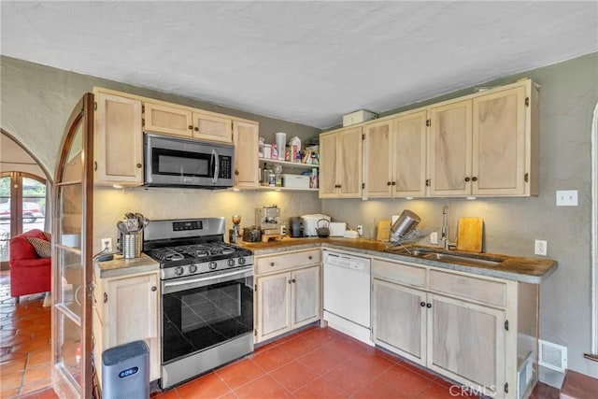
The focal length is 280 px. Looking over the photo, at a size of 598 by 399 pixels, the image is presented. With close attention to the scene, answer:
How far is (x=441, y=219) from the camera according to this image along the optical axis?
2.70 meters

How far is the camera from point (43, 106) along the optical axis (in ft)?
6.84

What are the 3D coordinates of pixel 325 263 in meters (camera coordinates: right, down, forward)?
(0.29, 0.68, 3.00)

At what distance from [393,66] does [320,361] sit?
2.50m

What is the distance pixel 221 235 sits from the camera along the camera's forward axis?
115 inches

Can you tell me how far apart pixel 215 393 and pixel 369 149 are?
2.54 metres

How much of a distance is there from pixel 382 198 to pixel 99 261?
271cm

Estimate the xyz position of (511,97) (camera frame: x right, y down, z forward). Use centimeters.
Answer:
(156, -75, 205)

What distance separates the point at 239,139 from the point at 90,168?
1384 millimetres

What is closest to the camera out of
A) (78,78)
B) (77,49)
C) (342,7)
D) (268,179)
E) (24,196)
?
(342,7)

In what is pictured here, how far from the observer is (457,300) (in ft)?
6.63

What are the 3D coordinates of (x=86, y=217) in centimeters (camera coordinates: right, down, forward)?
(-122, 10, 159)

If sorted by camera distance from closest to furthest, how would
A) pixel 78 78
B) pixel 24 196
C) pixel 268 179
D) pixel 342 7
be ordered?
1. pixel 342 7
2. pixel 78 78
3. pixel 268 179
4. pixel 24 196

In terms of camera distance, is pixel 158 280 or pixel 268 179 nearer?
pixel 158 280

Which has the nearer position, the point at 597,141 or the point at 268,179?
the point at 597,141

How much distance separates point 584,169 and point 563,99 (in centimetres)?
53

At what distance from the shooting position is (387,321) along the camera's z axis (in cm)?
247

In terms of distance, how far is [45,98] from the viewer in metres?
2.09

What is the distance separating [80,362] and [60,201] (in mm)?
1119

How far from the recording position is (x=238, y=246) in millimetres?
2703

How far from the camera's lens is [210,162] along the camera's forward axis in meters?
2.52

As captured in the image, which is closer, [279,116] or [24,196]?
[279,116]

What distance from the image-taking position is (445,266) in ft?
6.81
